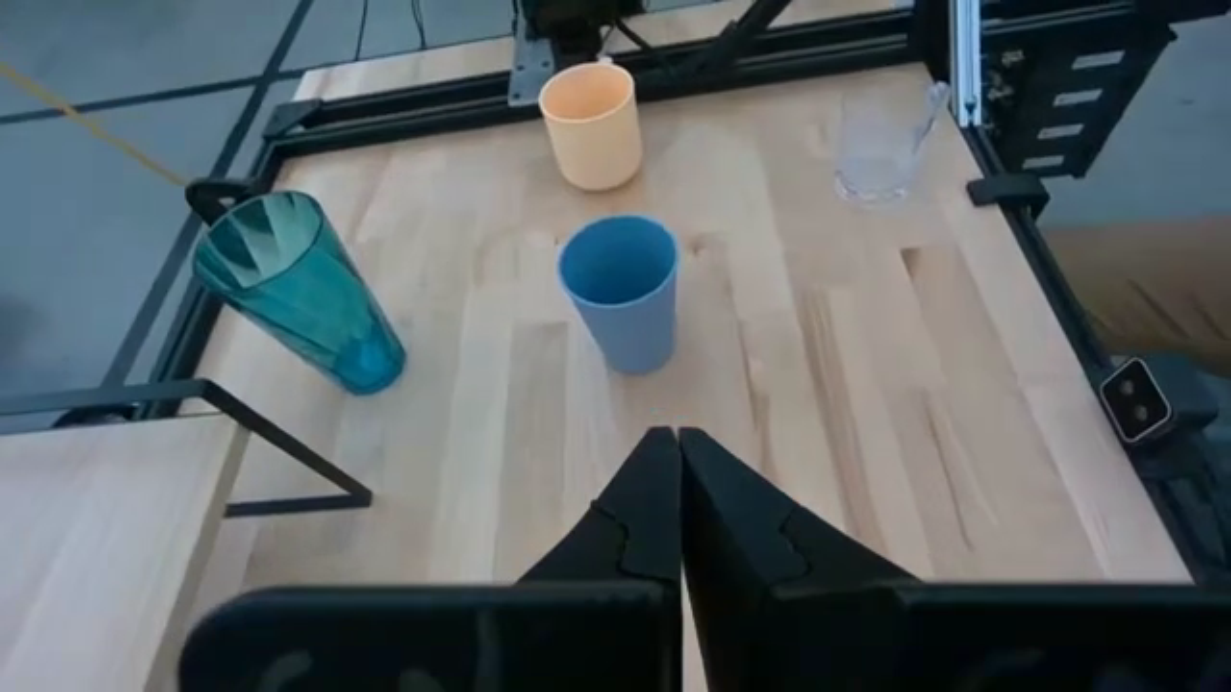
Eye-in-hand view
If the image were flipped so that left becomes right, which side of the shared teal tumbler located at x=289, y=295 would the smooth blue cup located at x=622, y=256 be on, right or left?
left
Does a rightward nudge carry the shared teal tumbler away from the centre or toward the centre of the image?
toward the centre
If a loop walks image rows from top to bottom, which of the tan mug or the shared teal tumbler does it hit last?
the shared teal tumbler
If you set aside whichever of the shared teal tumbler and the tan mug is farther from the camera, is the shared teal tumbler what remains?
yes
